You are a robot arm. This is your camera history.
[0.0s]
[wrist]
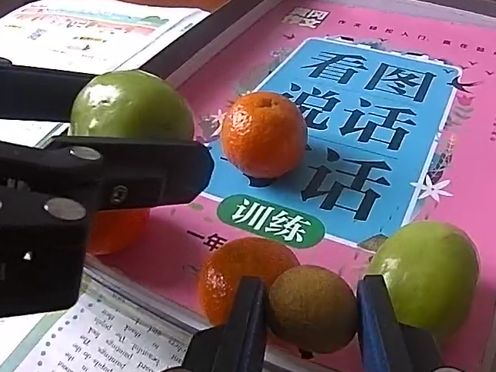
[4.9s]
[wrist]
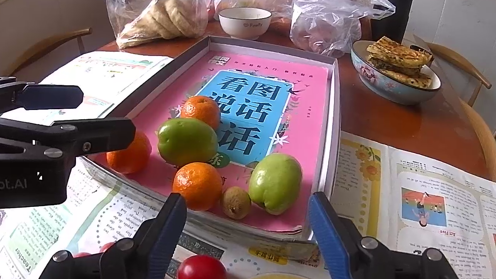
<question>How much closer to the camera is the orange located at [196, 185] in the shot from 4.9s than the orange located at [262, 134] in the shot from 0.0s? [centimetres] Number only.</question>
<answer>5</answer>
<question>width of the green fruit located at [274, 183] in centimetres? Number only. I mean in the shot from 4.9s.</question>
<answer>4</answer>
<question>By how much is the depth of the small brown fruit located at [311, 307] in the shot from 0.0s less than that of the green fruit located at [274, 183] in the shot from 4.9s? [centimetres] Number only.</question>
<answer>5</answer>
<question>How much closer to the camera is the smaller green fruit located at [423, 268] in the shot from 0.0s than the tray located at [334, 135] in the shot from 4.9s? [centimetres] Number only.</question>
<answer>8</answer>
